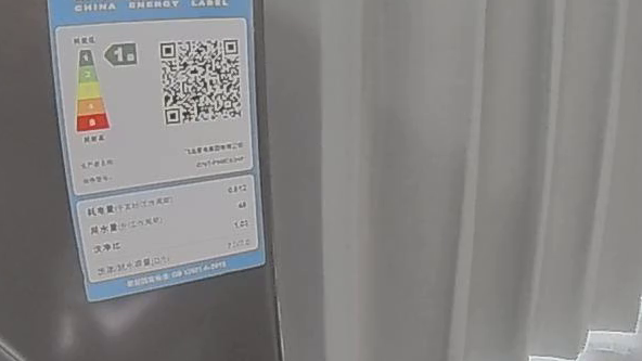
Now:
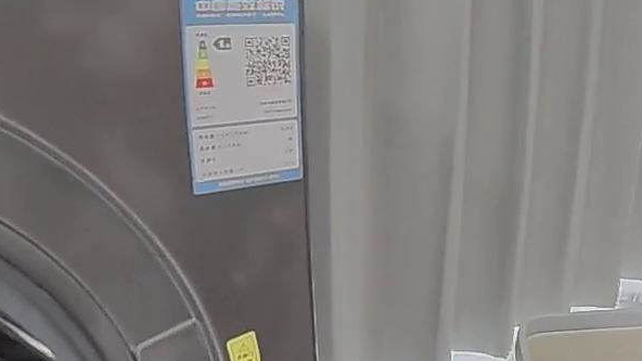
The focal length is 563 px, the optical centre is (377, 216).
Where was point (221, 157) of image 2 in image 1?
[129, 242]
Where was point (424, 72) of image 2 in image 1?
[431, 77]
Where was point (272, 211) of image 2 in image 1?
[219, 317]
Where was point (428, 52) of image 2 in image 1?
[436, 55]
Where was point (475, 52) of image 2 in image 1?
[488, 55]
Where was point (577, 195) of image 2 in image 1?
[598, 213]
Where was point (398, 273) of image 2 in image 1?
[401, 306]
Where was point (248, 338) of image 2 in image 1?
out of view
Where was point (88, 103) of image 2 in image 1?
out of view
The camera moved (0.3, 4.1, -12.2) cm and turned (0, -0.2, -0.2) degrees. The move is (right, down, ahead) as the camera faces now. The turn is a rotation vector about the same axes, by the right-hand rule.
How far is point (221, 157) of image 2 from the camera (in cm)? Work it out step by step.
Same point in image 1: (129, 242)
Lens distortion: too large to triangulate
Depth ≈ 30.2 cm
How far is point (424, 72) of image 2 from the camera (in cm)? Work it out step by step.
Same point in image 1: (431, 77)
Lens distortion: small
Corrected for the turn = (431, 77) rotated by (0, 0.2, 0.2) degrees = (433, 77)
Disparity in x = 433 - 424 = 9 px, too small to triangulate
Depth ≈ 89.3 cm
